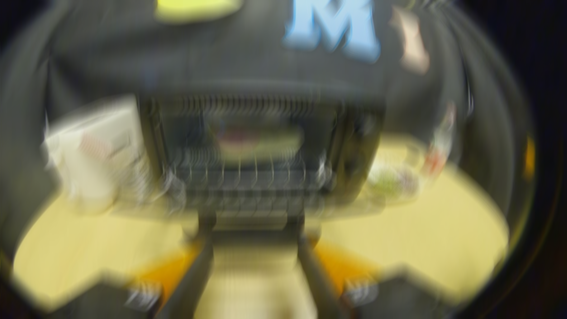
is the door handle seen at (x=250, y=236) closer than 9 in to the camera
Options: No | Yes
Yes
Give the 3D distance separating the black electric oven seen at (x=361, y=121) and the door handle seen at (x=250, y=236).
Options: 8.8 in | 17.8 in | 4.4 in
8.8 in
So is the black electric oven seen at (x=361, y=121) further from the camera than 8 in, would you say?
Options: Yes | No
Yes
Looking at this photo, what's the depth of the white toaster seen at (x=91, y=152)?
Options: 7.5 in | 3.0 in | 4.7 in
7.5 in
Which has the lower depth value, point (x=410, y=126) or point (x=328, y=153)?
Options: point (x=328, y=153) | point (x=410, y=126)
point (x=328, y=153)
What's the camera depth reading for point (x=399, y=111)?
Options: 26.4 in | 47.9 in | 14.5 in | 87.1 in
26.4 in
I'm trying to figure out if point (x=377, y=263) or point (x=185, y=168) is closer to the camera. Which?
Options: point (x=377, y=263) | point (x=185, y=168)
point (x=377, y=263)
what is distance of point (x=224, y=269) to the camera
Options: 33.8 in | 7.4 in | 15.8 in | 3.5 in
7.4 in
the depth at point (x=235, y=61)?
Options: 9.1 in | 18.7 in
18.7 in
